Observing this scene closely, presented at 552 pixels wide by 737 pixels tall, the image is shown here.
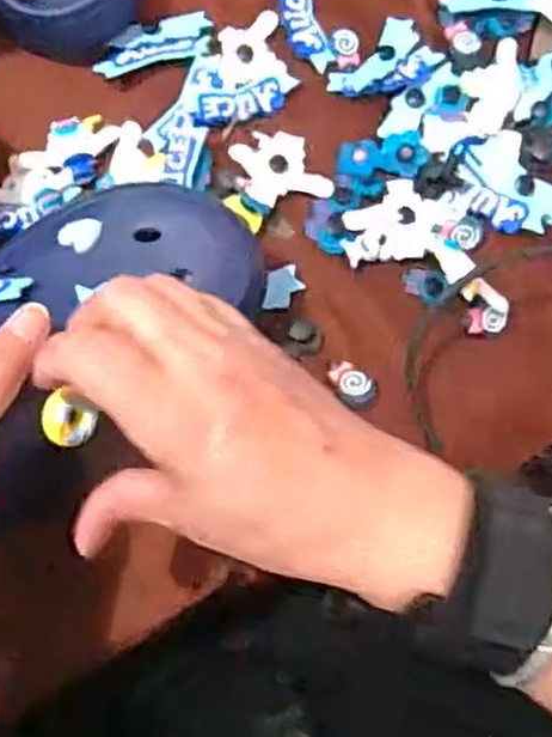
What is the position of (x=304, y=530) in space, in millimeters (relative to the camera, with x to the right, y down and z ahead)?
(9, 55, 305)

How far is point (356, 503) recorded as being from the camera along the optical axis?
308mm

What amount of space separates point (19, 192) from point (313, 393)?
0.23 meters

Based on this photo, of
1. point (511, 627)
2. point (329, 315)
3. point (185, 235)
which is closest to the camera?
point (511, 627)

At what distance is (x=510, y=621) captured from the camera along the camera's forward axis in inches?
11.94

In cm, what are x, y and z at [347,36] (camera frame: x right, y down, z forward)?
(4.0, -18.7, 48.8)

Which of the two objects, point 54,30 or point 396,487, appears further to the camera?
point 54,30

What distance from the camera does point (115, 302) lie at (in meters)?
0.32

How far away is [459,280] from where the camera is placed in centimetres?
41.7

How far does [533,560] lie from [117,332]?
0.16 metres

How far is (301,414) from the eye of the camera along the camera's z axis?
0.32m

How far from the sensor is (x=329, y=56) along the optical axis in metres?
0.49

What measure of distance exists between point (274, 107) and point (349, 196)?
0.07 meters

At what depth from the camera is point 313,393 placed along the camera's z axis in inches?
12.86

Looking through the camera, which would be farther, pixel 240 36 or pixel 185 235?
pixel 240 36

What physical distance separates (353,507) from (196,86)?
27.4 cm

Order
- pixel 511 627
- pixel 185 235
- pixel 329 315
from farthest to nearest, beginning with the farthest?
pixel 329 315 > pixel 185 235 > pixel 511 627

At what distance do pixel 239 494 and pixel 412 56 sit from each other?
29.5 centimetres

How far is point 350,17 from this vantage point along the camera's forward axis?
1.638 ft

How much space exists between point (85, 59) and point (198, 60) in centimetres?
6.4

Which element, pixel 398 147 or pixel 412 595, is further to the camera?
pixel 398 147

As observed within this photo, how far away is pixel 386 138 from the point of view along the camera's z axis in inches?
18.58

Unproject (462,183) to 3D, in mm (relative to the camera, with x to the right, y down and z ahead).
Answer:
(98, -97, 461)
